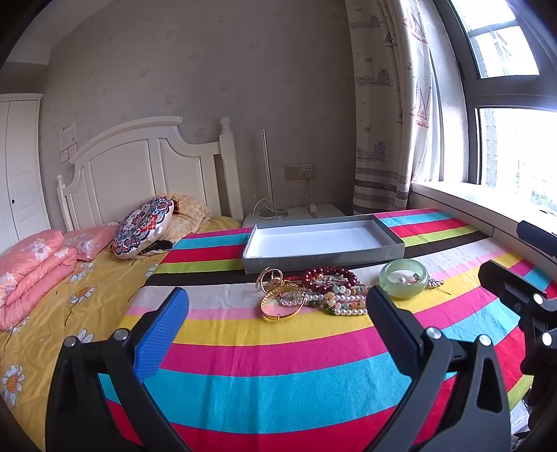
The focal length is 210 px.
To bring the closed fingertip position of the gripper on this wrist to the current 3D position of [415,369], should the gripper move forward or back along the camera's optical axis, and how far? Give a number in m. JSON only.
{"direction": "back", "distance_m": 0.078}

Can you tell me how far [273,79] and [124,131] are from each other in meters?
0.961

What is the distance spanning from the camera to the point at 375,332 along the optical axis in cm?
21.4

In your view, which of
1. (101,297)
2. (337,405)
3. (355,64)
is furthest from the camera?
(355,64)

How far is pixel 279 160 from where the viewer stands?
3.786ft

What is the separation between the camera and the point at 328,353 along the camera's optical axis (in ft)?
0.656

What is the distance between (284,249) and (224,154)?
32.94 inches

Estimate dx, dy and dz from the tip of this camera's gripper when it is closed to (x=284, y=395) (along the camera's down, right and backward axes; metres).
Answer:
(0.122, 0.006, -0.027)

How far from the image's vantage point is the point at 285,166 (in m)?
1.167

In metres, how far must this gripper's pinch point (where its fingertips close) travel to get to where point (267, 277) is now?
0.220

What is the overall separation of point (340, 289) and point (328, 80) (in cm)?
121.2

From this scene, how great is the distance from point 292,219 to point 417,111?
0.748 m

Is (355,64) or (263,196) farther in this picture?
(263,196)

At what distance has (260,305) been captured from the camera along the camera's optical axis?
0.947 ft

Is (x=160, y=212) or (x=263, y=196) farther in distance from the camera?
(x=263, y=196)

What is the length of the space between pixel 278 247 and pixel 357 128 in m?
0.798

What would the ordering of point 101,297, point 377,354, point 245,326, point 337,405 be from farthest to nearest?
point 101,297, point 245,326, point 377,354, point 337,405

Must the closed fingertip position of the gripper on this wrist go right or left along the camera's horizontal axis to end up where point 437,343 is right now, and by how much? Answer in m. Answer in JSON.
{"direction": "right", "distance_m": 0.059}

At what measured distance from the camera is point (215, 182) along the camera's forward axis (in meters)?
1.148

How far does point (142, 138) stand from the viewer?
1.017 metres

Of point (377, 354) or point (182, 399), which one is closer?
point (182, 399)

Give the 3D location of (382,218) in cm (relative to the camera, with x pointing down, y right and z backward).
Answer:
(-2.9, 29.2, -55.1)

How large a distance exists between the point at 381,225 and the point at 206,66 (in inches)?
49.40

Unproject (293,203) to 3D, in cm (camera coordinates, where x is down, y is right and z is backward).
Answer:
(-14.7, 9.2, -123.9)

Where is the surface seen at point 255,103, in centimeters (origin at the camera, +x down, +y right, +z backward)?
(-69.6, -12.4, -104.2)

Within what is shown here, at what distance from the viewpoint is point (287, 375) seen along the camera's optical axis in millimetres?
179

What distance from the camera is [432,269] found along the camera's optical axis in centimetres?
30.1
